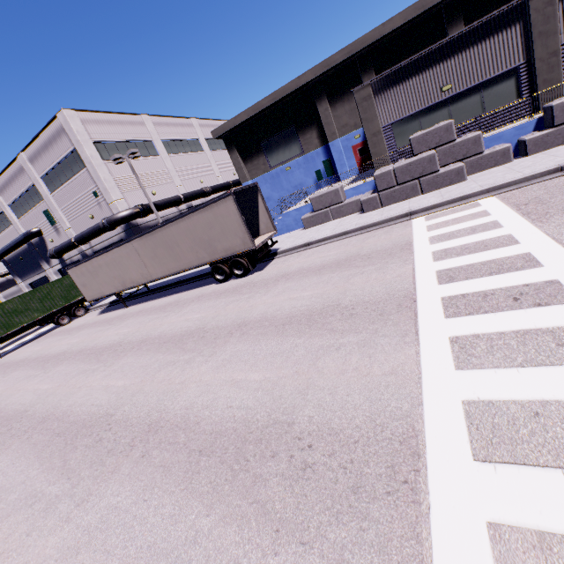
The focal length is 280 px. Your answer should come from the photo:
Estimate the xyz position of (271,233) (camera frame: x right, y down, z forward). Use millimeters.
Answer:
(-549, -2648, 15266)

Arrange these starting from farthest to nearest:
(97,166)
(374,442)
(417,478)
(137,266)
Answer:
(97,166)
(137,266)
(374,442)
(417,478)

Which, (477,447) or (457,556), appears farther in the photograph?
(477,447)

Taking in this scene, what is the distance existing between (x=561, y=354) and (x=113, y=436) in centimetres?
802

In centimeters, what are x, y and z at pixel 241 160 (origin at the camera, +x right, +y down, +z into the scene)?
(-418, -1263, 2939)

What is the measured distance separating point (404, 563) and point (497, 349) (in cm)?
310

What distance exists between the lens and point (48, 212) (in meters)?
28.4

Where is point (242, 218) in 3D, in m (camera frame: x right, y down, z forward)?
(-1.79, -2.87, 12.85)

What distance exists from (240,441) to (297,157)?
27.3 metres

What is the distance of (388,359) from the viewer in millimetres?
4898

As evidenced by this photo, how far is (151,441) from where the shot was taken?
541cm

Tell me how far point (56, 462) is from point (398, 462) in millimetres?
6937

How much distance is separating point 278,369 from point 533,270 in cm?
549

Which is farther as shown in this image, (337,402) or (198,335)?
(198,335)

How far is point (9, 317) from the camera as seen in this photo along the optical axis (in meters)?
21.2

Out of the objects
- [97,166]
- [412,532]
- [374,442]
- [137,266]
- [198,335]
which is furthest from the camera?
[97,166]

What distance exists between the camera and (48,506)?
489 cm

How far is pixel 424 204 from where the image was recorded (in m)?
12.6

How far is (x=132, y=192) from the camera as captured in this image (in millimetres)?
26234

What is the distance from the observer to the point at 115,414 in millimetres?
6848

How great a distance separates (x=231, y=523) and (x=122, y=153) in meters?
30.8

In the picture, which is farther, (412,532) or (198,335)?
(198,335)

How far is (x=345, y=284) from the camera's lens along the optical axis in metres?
8.60
